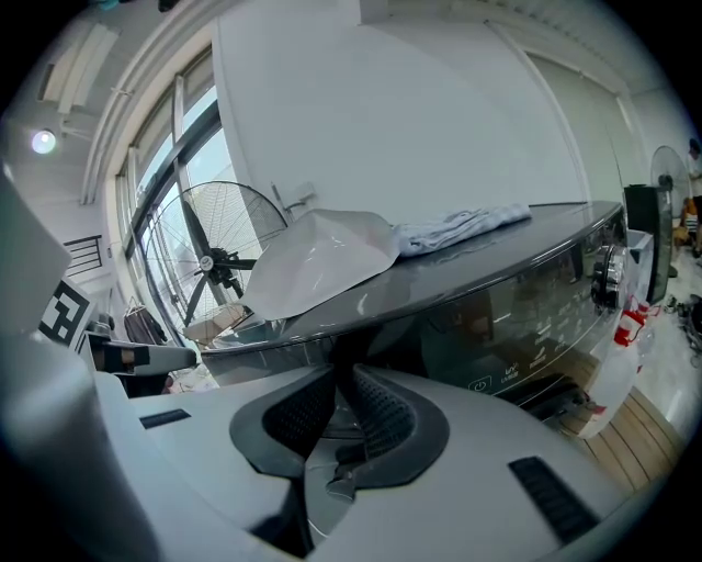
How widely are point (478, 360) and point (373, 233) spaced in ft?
0.519

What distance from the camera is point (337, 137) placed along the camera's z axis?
666 mm

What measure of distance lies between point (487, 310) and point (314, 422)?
4.65 inches

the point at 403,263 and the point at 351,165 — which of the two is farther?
the point at 351,165

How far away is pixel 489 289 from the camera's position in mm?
76

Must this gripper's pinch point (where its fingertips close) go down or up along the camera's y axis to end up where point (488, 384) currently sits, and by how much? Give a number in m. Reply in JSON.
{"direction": "down", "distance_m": 0.019}

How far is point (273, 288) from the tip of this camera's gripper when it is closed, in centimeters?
8.4

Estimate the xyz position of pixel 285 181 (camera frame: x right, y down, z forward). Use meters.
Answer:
(-0.320, -0.533, 0.757)

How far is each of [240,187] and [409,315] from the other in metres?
0.876

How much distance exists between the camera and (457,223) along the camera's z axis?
17.8cm

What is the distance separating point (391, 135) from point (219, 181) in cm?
83.2

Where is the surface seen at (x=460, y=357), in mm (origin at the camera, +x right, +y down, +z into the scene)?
(73, 48, 91)

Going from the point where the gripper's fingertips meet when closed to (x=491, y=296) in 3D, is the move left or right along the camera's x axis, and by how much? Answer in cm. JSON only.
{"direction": "right", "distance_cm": 8.8}

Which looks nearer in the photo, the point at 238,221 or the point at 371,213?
the point at 371,213

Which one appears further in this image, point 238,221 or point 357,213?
point 238,221

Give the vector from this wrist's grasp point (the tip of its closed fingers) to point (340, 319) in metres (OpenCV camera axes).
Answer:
(0.002, -0.028, 0.008)

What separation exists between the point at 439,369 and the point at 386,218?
0.755 metres

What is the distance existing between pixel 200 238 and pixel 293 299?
0.795 m

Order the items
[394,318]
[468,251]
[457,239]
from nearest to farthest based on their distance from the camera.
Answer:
[394,318] → [468,251] → [457,239]

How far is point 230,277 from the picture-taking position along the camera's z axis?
693 mm

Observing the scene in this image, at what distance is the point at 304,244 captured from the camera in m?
0.155

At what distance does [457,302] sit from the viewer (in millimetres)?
97

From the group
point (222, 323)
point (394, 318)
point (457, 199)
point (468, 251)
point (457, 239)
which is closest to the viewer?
point (394, 318)

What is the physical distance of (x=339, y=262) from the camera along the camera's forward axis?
0.168 meters

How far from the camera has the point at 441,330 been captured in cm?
9.8

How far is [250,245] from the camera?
711mm

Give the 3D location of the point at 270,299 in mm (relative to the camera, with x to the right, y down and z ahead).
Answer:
(-68, 13, 139)
